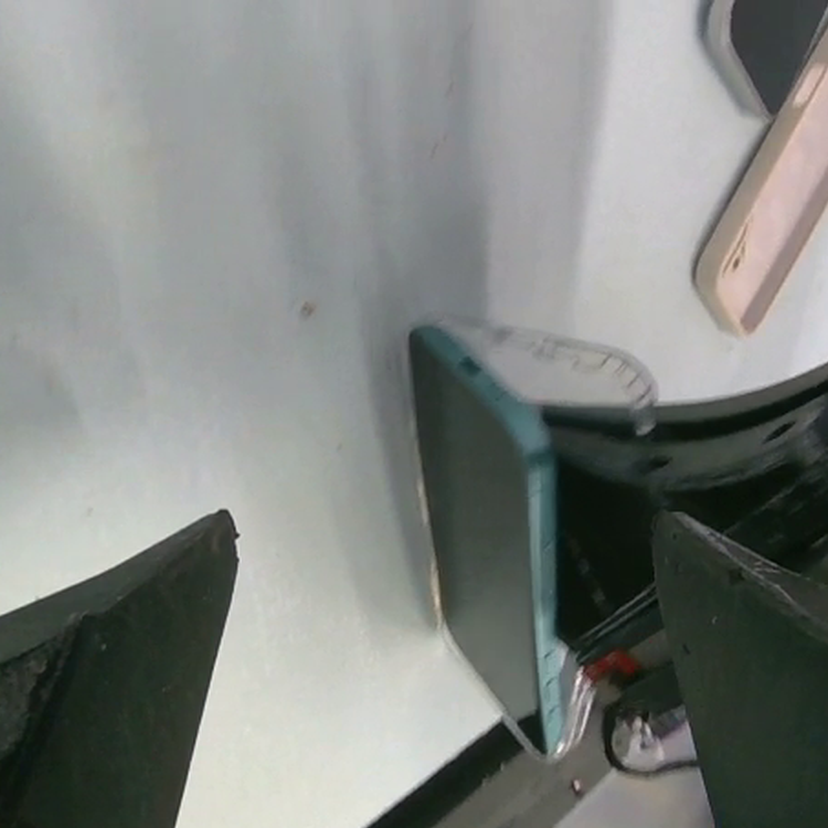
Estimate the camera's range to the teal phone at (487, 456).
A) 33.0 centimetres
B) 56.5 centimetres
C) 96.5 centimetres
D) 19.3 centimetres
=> D
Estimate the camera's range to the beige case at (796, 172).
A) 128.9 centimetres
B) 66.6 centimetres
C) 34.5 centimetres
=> C
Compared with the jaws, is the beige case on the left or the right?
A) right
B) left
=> A
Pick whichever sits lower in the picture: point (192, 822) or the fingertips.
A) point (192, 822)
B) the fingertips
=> A
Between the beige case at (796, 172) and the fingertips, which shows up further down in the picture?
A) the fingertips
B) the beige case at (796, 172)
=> A
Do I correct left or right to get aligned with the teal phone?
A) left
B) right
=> B
